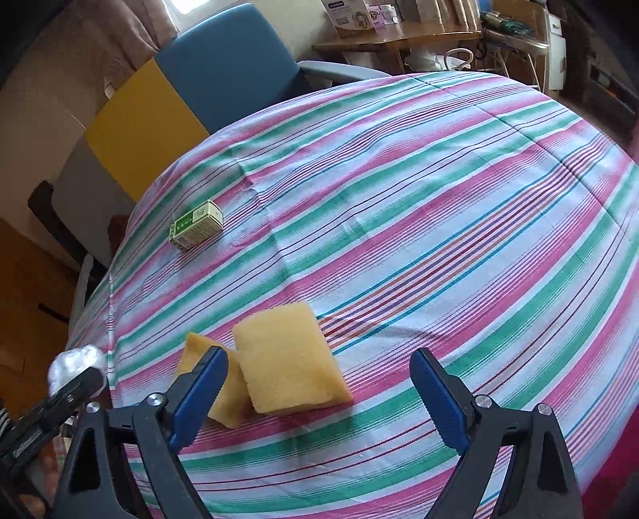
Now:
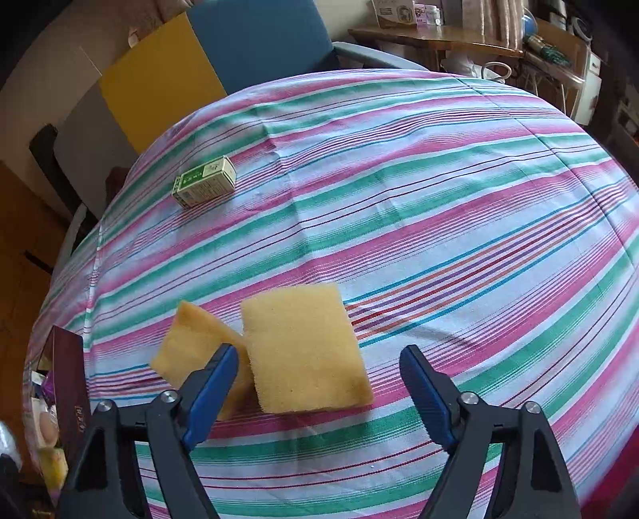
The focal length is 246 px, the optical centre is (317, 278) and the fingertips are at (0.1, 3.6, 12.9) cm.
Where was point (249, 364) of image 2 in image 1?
[242, 376]
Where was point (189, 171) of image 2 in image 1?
[180, 218]
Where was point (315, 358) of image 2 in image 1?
[293, 364]
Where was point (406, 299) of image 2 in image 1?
[375, 305]
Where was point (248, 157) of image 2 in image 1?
[230, 196]
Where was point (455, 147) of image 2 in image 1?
[414, 150]
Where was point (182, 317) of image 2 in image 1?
[190, 346]
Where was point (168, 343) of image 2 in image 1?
[181, 371]
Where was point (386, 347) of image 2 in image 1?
[361, 349]
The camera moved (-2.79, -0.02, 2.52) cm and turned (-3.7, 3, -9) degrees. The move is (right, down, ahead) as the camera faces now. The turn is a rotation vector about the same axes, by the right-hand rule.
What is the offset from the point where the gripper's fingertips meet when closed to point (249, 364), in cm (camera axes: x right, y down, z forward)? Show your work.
In image 1: (242, 376)
Lens distortion: too large to triangulate
Estimated depth ≈ 13.6 cm
Right of the camera ≈ -4.1 cm
Down from the camera ≈ 5.1 cm
From the fingertips = (right, down, depth) - fingertips = (-4.1, 5.1, 13.6) - (0.1, 3.6, 12.9) = (-4.2, 1.5, 0.7) cm
Between the fingers? maybe
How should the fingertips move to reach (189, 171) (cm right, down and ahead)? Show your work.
In image 1: (180, 218)
Lens distortion: too large to triangulate
Estimated depth ≈ 23.6 cm
Right of the camera ≈ -14.8 cm
Down from the camera ≈ -12.4 cm
From the fingertips = (right, down, depth) - fingertips = (-14.8, -12.4, 23.6) - (0.1, 3.6, 12.9) = (-14.9, -16.0, 10.7) cm
Between the fingers? no
